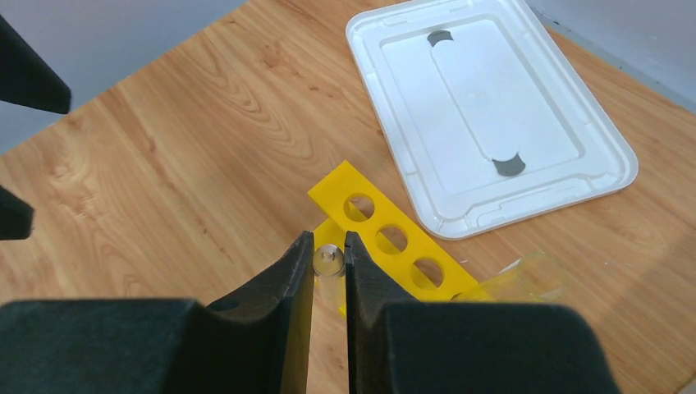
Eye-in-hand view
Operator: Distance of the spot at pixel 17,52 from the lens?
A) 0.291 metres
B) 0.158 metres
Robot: B
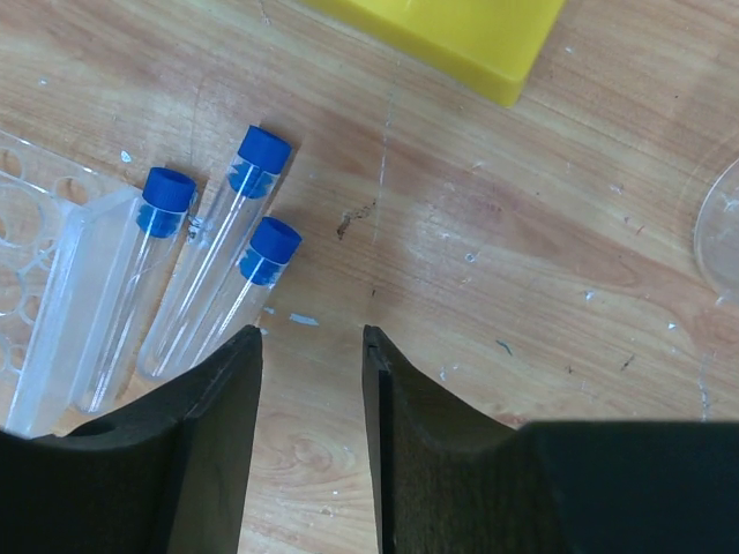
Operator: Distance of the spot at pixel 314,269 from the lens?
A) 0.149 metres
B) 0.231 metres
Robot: A
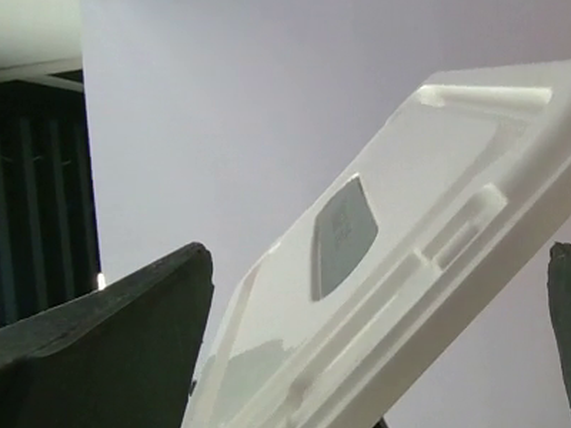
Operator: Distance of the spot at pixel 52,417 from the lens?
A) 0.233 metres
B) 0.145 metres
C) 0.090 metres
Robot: C
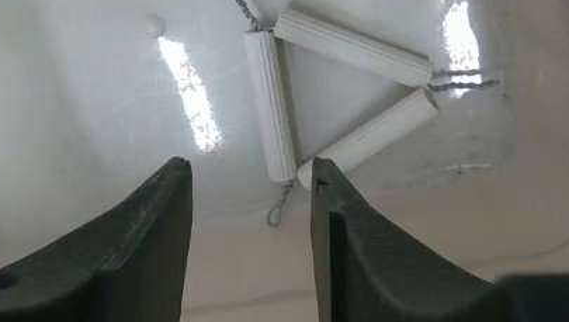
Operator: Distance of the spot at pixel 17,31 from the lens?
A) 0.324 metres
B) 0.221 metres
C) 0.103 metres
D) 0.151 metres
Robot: B
